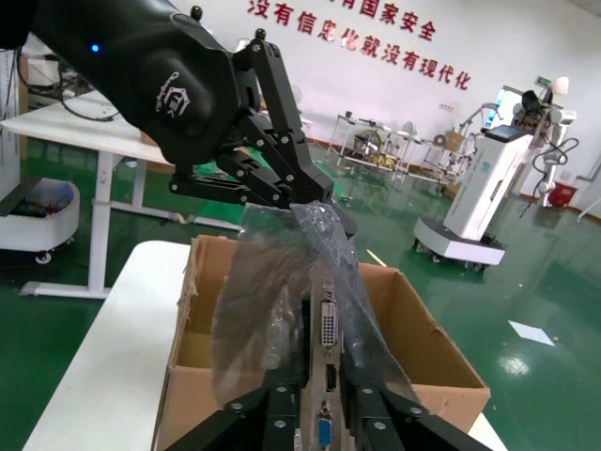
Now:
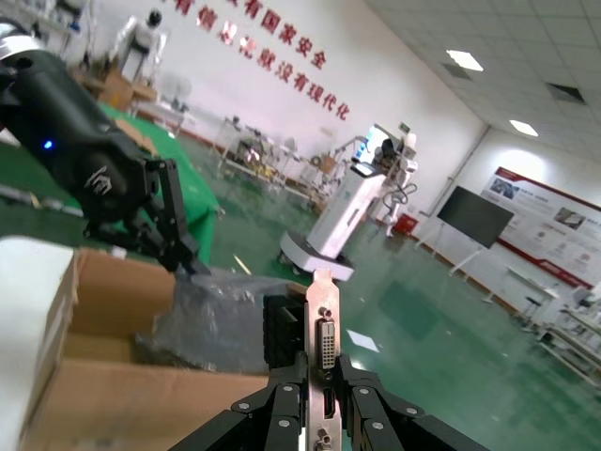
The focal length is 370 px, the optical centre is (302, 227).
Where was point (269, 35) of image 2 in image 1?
[370, 20]
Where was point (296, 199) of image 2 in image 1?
[422, 185]
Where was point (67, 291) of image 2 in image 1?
[186, 283]
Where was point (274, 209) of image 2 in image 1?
[401, 198]
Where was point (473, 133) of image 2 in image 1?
out of view
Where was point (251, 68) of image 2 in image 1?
[356, 59]
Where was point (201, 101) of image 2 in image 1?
[312, 105]
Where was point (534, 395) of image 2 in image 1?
out of view
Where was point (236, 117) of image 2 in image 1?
[348, 112]
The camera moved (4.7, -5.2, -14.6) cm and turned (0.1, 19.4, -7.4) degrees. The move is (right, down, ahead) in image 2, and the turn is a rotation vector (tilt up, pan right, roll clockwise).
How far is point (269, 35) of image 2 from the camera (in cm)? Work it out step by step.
Match in image 1: (370, 20)
Lens distortion: small
With the camera's turn undone = (370, 20) rotated by (-0.1, -19.4, 7.4) degrees = (270, 26)
Disparity in y = 26 - 35 = -9 px, too small to triangulate
Depth ≈ 588.3 cm
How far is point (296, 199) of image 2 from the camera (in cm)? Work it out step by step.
Match in image 1: (422, 185)
Lens distortion: small
With the camera's turn undone = (422, 185) rotated by (-0.1, -19.4, 7.4) degrees = (297, 195)
Disparity in y = 195 - 199 = -4 px, too small to triangulate
Depth ≈ 636.8 cm
